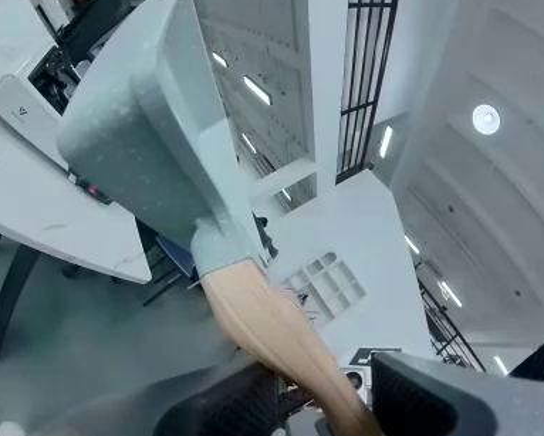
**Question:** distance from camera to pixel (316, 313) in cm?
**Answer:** Maybe 307 centimeters.

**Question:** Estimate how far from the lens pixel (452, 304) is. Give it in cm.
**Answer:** The depth is 542 centimeters.

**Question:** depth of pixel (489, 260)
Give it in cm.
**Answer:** 376 centimeters or so.

